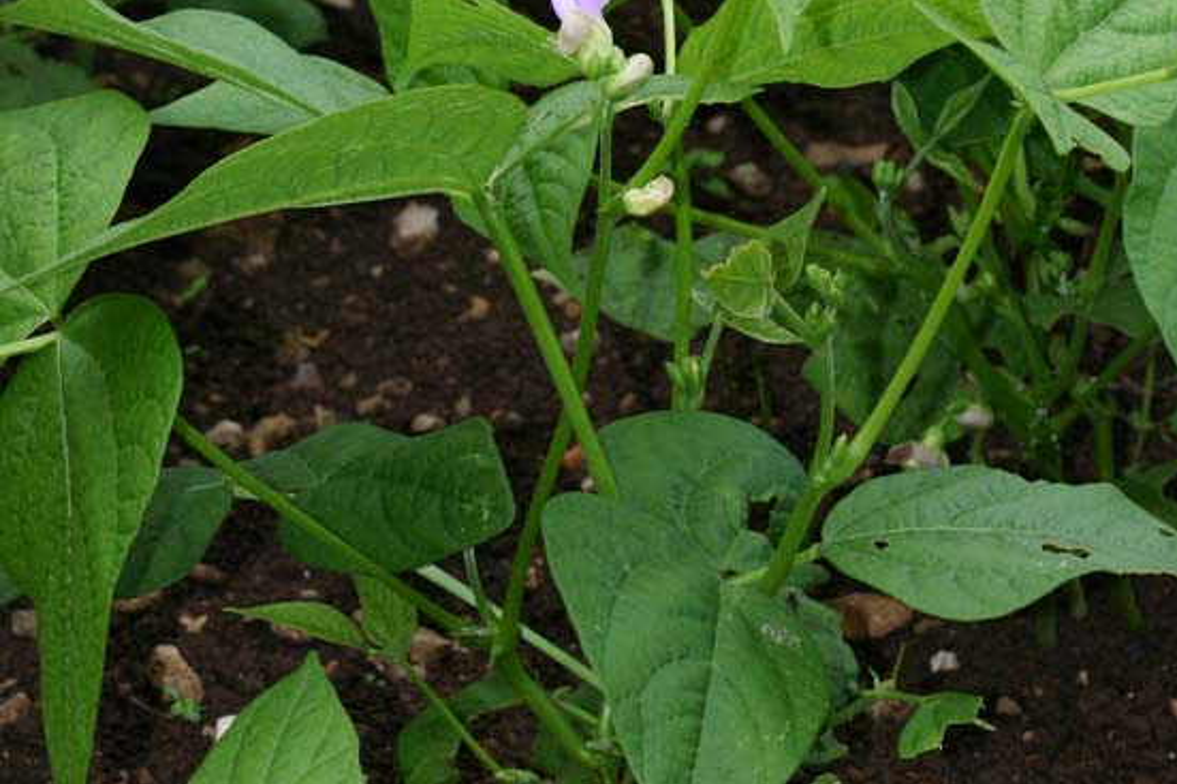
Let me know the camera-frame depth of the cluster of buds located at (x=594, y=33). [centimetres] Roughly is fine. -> 68
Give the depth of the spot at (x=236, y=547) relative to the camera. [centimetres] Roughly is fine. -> 99
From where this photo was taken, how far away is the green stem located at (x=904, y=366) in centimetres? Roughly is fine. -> 71
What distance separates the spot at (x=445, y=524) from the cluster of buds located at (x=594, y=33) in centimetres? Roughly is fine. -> 14
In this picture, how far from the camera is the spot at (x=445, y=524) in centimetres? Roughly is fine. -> 78
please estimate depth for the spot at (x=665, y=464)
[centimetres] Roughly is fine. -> 76
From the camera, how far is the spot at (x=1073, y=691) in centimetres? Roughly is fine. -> 92
